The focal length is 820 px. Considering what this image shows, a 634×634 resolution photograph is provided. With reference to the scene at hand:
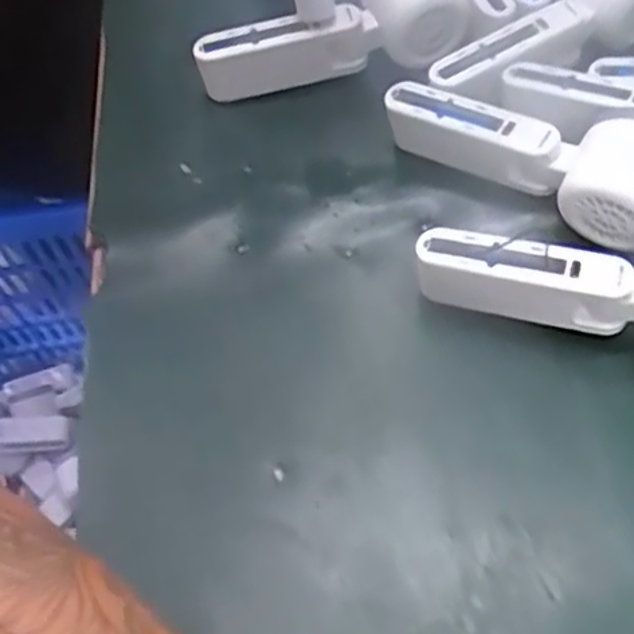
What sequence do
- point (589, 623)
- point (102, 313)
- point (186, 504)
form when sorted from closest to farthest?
point (589, 623) < point (186, 504) < point (102, 313)

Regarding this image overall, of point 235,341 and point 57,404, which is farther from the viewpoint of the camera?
point 57,404

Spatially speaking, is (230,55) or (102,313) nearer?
(102,313)

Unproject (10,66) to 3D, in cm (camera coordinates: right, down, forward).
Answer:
(-41.2, -33.7, 109.6)

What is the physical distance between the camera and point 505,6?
1.568 ft

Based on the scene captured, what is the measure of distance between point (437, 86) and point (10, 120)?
976mm

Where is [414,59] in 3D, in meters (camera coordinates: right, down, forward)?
(0.060, -0.157, 0.489)

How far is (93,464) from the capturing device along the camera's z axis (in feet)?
1.29

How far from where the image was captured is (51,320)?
102.5cm

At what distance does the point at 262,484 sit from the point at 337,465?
0.04 m

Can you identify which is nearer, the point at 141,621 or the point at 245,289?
the point at 141,621

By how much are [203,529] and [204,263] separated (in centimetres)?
13.9

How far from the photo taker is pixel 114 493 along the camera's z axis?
386mm

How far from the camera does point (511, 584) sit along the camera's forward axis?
0.35 meters

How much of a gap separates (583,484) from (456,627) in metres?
0.09

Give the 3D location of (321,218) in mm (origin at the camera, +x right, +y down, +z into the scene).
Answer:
(3, -55, 451)

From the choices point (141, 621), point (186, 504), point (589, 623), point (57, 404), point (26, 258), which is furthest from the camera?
point (57, 404)

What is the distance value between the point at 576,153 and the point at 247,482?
229 mm

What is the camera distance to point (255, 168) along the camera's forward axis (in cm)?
46.9

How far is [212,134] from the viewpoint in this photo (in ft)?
1.62

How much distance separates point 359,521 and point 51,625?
138 mm

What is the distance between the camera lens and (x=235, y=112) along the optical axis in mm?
496

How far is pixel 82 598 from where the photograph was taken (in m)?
0.30
